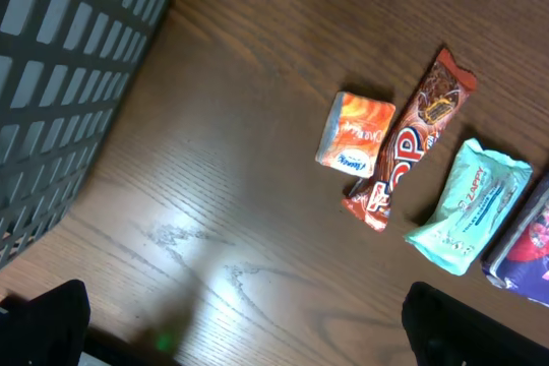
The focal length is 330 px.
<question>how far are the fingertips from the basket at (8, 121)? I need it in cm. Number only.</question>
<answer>16.0</answer>
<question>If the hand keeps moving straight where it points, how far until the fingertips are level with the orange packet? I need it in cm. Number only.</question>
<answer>23.0</answer>
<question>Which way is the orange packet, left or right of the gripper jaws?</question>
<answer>right</answer>
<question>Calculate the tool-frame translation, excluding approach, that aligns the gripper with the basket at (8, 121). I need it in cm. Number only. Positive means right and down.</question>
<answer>(-12.4, -2.5)</answer>
